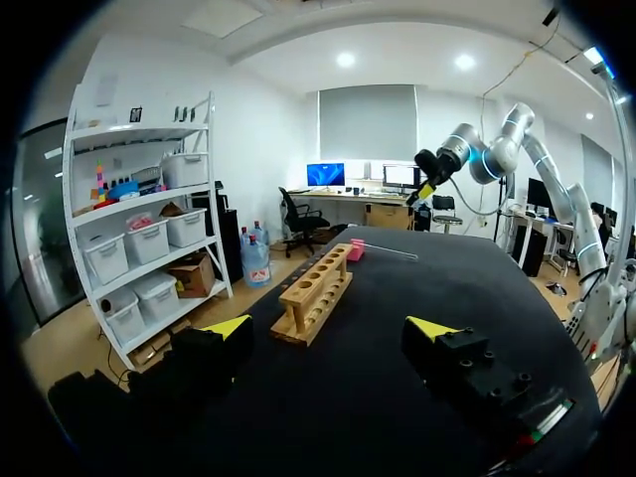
If I'm looking through this camera, how far away is the point at <286, 77>?

208 centimeters

Please identify which of the point at <407, 407> and the point at <207, 262> is nearest the camera.

The point at <407, 407>

Could you estimate how far the point at <155, 222> is from the camera?

101 centimeters

Tell me how far into the scene the point at <350, 260> sits, measured from the camera.

60 centimeters

Which is nearer to the camera, would you say: the point at <201, 112> or the point at <192, 233>?

The point at <192, 233>

